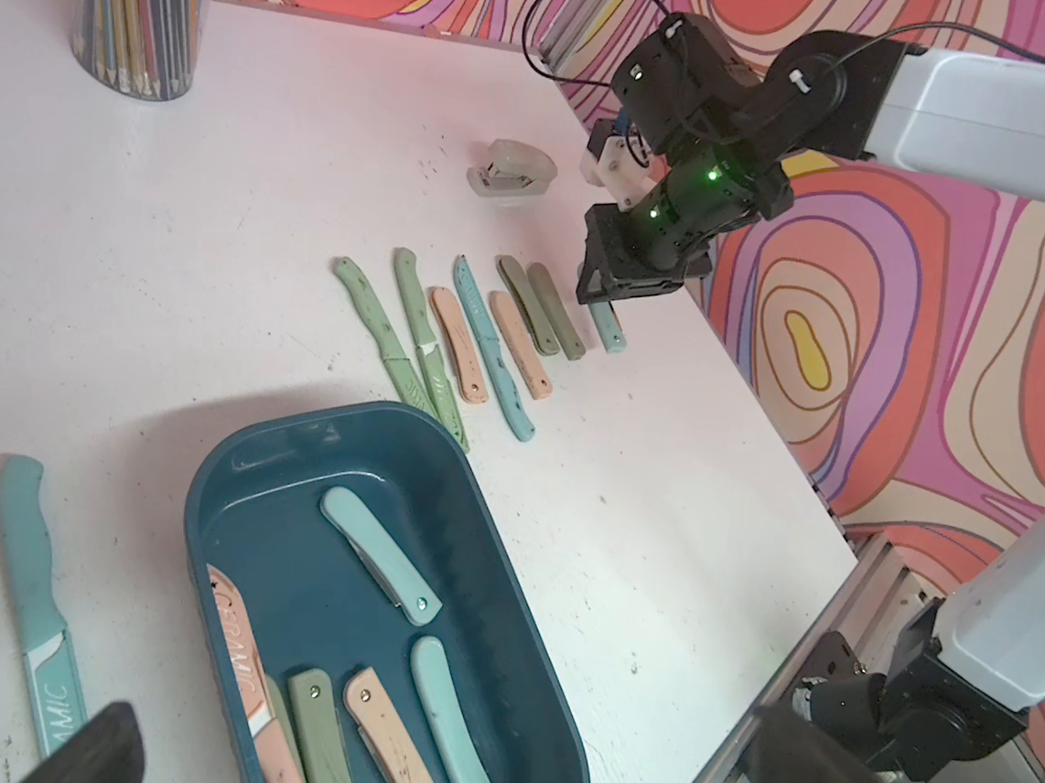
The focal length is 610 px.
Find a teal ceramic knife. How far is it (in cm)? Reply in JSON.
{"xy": [481, 325], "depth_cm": 51.3}
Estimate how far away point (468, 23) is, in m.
0.76
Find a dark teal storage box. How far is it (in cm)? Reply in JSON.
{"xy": [323, 615], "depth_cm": 34.0}
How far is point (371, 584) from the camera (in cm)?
36.3
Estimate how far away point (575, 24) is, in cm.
83.5
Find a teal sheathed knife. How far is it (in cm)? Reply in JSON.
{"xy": [48, 660], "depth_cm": 27.4}
